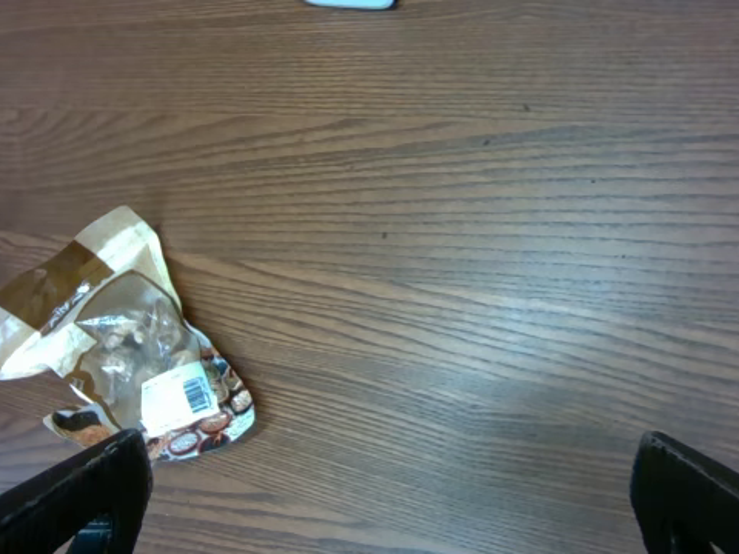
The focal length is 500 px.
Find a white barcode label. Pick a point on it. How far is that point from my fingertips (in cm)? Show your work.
Where the fingertips would meet: pixel (386, 457), depth ~ 9.5 cm
White barcode label: pixel (179, 402), depth ~ 34.9 cm
Forward = object depth - fingertip depth = 34.9 - 9.5 = 25.4 cm
Right of the fingertips ~ -14.6 cm
Down from the fingertips ~ 5.5 cm
Total distance = sqrt(forward**2 + right**2 + down**2) = sqrt(25.4**2 + (-14.6)**2 + 5.5**2) = 29.8 cm
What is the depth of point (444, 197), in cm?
35.2
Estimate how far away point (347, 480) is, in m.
0.343
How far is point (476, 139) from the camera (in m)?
0.352
